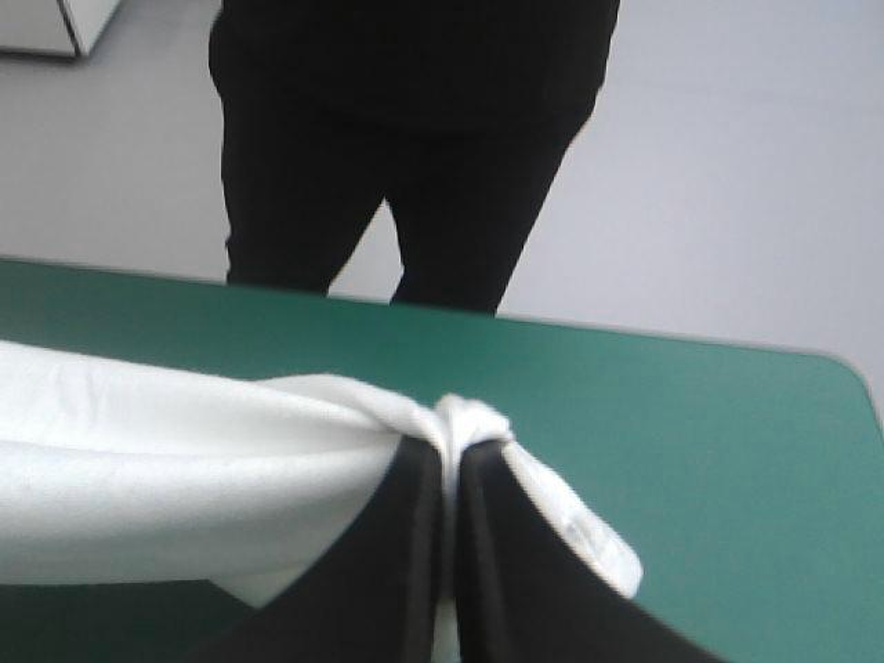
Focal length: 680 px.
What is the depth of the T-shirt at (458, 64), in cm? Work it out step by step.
Physical span ≈ 31.9 cm
Edge pixels: (258, 64), (605, 64)
Span in the image = 605 - 258 = 347 px
Depth = focal length · physical span / span in the image = 680 · 31.9 / 347 = 62.5 cm
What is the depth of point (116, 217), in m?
1.730
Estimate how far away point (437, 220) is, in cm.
80.3
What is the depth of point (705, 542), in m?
0.465
